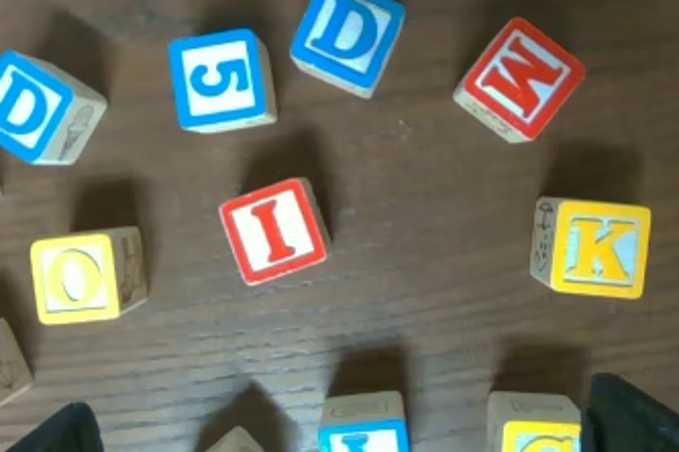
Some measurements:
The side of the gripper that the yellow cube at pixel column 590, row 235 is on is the right.
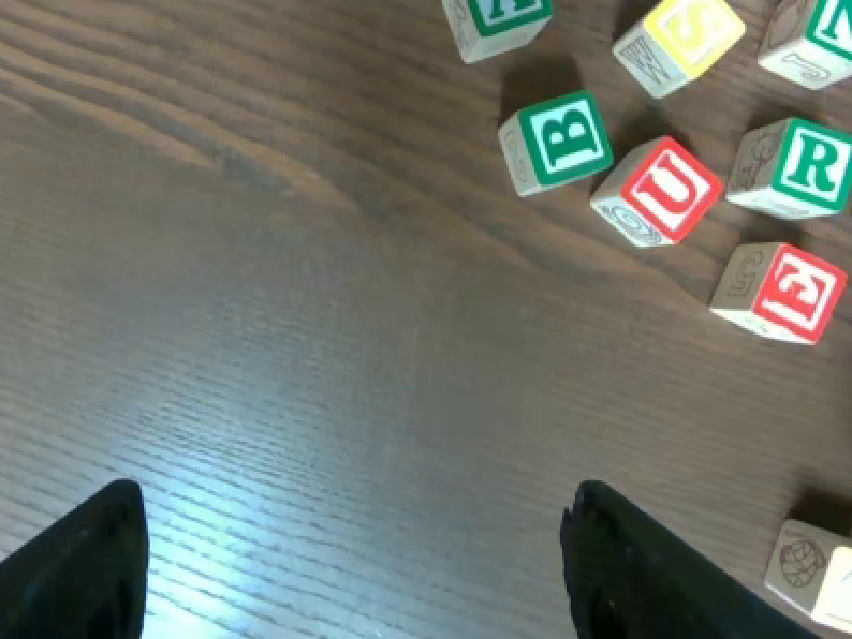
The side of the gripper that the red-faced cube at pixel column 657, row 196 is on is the right.
